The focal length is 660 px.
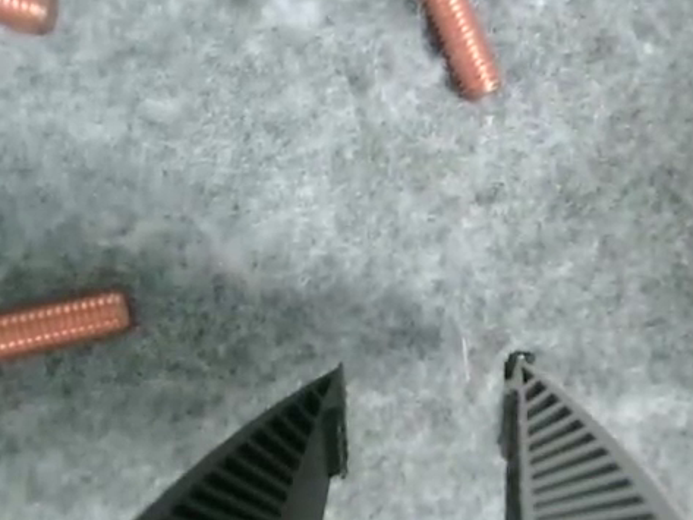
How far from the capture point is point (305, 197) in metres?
0.141

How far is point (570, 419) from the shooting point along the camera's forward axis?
0.337 feet

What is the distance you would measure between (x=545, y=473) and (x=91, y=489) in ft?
0.286

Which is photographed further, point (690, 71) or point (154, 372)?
point (690, 71)

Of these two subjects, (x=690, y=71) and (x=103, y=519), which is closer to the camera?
(x=103, y=519)

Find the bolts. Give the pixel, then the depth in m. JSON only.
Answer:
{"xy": [28, 330], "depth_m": 0.123}

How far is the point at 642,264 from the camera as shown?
151mm

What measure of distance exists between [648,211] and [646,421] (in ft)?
0.160

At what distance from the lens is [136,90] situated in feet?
0.453

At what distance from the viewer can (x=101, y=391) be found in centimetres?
13.1

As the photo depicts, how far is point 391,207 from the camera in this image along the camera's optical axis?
0.472 ft

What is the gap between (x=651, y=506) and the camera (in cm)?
8.1

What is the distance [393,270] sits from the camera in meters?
0.142

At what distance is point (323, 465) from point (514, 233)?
6.8 centimetres

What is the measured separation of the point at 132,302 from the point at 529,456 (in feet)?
0.269

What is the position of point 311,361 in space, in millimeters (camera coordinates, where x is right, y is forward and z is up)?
(-7, 138, -21)

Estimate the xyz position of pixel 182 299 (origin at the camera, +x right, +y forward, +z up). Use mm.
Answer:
(-33, 135, -8)
